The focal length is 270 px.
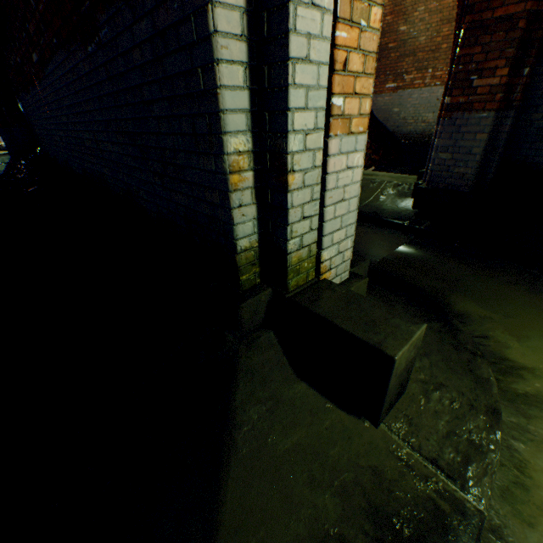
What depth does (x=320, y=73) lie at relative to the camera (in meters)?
1.28

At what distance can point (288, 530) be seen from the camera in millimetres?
1148

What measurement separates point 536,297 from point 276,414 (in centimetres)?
304

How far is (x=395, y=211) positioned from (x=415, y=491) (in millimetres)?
4419

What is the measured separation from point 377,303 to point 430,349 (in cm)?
80

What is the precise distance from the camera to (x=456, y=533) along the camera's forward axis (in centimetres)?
116

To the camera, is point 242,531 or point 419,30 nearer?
point 242,531

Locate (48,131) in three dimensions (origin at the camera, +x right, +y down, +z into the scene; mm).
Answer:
(-4387, -2766, 5348)

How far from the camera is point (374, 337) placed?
4.50 ft

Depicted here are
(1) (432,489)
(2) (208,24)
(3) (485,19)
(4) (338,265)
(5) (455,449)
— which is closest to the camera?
(2) (208,24)

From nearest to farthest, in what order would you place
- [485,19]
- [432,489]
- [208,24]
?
[208,24]
[432,489]
[485,19]

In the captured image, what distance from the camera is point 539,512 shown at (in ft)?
4.30

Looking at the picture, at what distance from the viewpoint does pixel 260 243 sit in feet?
5.67

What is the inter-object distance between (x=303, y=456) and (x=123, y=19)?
2.64 meters

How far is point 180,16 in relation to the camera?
4.01 feet

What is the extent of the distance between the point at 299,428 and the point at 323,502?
1.05 feet

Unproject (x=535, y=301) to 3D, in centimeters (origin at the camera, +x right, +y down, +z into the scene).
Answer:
(266, 30, 273)

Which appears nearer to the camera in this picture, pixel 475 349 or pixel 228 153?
pixel 228 153

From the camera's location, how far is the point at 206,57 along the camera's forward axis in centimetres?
120

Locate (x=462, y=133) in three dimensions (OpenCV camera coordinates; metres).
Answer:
(2.84, -2.04, 4.02)

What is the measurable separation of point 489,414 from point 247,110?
2177 mm

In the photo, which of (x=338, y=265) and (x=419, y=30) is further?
(x=419, y=30)

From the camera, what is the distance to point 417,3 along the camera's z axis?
761cm
